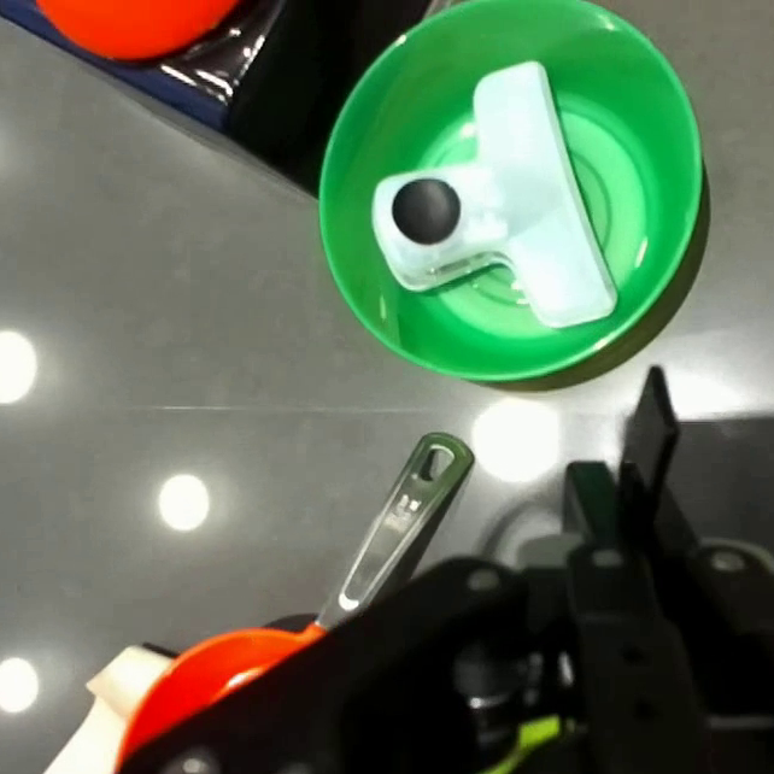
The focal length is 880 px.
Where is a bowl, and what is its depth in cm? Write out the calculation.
Location: (463, 329)
Edge pixels: (320, 191), (701, 191)
Apparent size = 701 − 320 = 381 px
True size ≈ 12.4 cm
Depth = focal length × true size / apparent size = 880 × 12.4 / 381 = 28.6 cm
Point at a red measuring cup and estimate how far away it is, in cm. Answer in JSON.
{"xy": [238, 655], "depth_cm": 31.0}
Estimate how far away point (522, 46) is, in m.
0.292
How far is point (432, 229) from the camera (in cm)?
28.1
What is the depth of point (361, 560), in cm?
30.7
